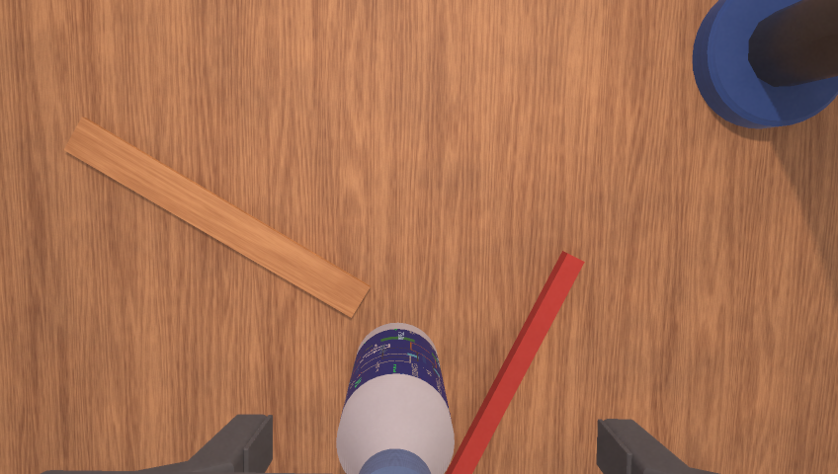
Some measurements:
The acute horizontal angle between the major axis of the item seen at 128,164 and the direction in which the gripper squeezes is 31°.
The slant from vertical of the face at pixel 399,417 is 24°.
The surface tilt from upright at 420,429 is 24°.
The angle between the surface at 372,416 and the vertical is 24°.
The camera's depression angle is 83°.
